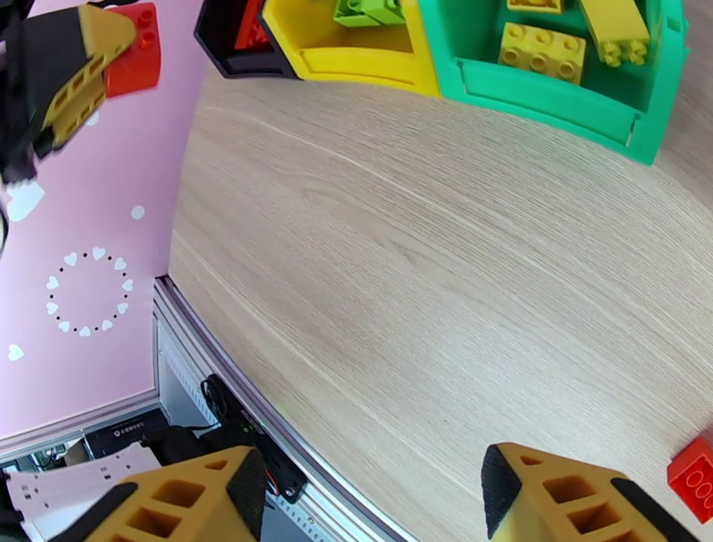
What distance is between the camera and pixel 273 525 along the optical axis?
477 millimetres

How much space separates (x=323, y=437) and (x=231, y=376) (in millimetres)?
162

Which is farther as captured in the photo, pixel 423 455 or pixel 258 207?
pixel 258 207

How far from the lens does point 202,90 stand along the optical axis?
0.39 m

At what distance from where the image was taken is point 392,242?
0.26 m

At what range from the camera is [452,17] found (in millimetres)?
142

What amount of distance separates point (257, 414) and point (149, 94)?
0.45 metres

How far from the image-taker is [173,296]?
542 millimetres

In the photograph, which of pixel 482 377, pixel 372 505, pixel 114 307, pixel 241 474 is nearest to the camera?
pixel 241 474

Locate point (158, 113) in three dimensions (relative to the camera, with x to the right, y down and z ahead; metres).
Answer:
(-0.297, -0.236, 0.421)

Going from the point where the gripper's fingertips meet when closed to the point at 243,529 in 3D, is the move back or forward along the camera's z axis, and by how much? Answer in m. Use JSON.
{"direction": "back", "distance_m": 0.019}

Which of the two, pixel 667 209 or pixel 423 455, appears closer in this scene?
pixel 667 209

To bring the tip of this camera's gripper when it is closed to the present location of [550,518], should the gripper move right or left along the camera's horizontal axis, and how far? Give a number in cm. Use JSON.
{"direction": "right", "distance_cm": 3.2}

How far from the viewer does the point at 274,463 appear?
1.348 feet

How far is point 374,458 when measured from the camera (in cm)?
31.4

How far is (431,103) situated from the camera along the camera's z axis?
0.23 m

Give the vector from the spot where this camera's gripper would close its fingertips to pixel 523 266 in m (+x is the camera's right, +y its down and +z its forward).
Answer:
(0.090, -0.058, 0.120)

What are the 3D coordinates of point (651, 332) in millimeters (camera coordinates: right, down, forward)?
(161, 29, 165)

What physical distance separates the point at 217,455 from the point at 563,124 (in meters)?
0.19

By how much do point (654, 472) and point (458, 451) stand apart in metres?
0.15

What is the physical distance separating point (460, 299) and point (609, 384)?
4.48 inches

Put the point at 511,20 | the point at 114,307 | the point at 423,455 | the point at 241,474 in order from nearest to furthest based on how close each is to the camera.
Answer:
1. the point at 241,474
2. the point at 511,20
3. the point at 423,455
4. the point at 114,307

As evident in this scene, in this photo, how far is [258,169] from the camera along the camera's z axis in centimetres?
34.1

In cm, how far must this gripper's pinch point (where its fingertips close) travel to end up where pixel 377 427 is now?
22.7

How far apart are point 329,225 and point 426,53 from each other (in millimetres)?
163

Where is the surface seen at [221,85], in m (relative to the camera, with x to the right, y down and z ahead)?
(-0.171, -0.228, 0.365)

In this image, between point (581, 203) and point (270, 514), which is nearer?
point (581, 203)
